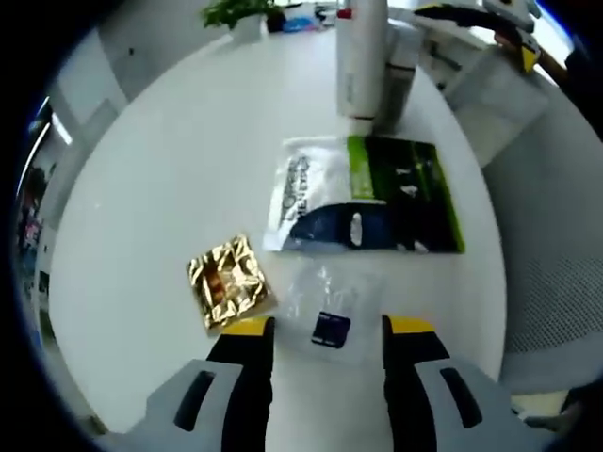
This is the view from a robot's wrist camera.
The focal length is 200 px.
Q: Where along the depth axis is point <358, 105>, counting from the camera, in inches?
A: It's 5.6 inches away.
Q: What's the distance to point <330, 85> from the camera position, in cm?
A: Estimated at 23.7 centimeters.
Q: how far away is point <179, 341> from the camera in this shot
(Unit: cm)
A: It's about 11.5 centimeters away.
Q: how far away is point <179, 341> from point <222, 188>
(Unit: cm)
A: Around 14.3 centimeters.
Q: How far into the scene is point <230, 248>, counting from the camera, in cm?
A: Its depth is about 14.5 centimeters.
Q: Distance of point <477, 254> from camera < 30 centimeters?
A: Yes
